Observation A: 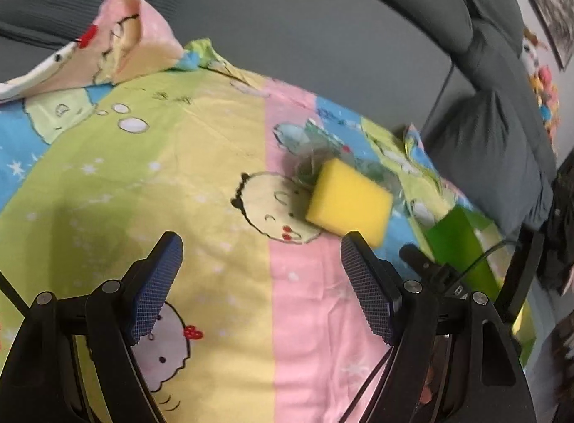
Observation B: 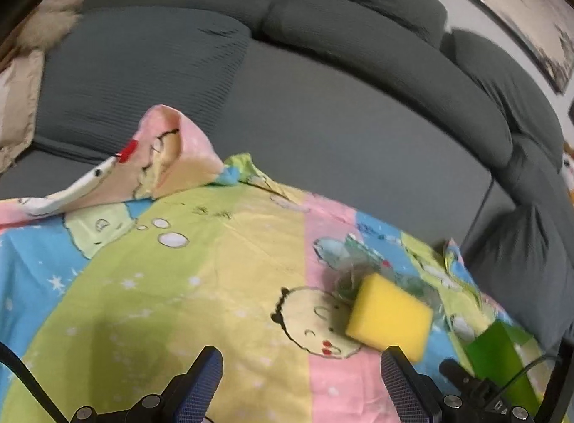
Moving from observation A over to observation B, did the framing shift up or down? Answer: up
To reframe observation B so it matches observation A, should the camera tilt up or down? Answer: down
